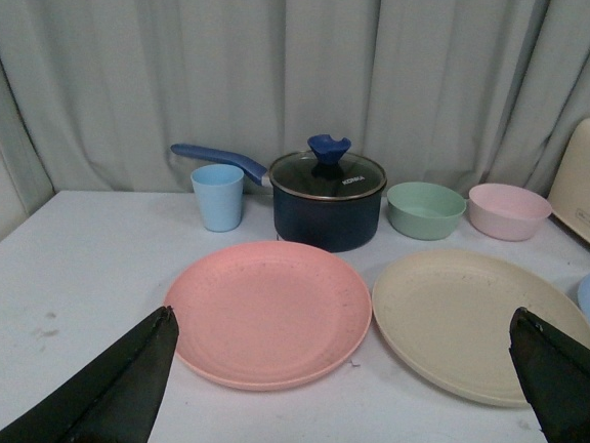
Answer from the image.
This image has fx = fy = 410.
> Point to the beige plate, then give the depth in m. It may not be in the frame, in which case answer null.
(477, 322), 0.447 metres
> the depth at the pink plate seen at (268, 312)? Reply in plain English. It may not be in the frame, in which case answer null.
Seen from the camera, the pink plate seen at (268, 312) lies at a depth of 0.461 metres.
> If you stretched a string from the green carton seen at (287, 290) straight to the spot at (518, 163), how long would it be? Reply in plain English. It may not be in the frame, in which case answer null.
null
